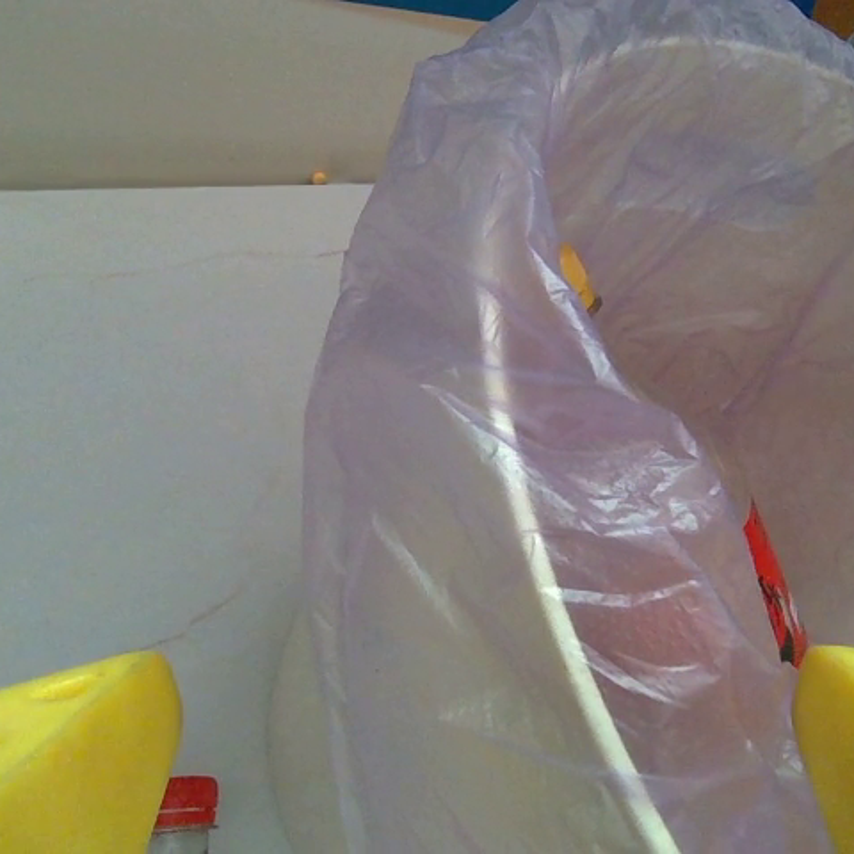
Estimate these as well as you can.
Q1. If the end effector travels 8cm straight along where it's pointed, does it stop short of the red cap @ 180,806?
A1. Yes

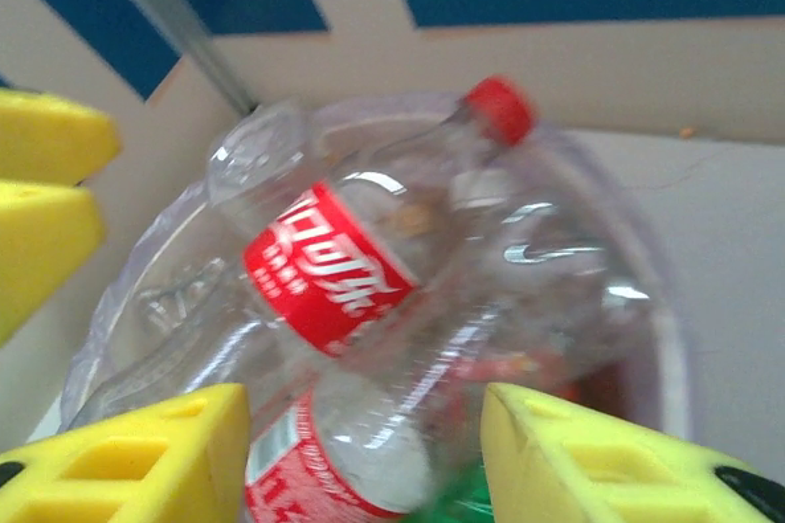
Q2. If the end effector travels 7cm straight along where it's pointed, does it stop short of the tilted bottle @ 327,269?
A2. Yes

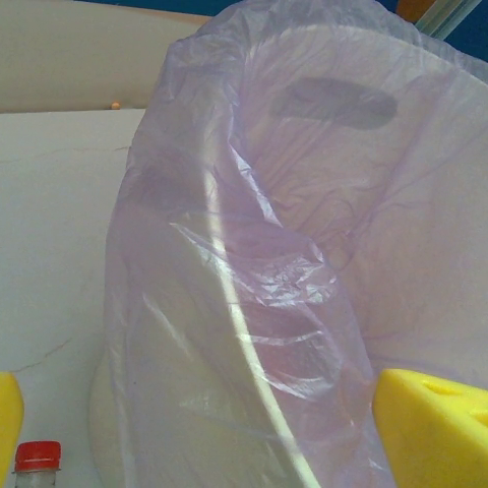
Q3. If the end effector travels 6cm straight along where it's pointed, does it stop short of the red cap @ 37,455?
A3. Yes

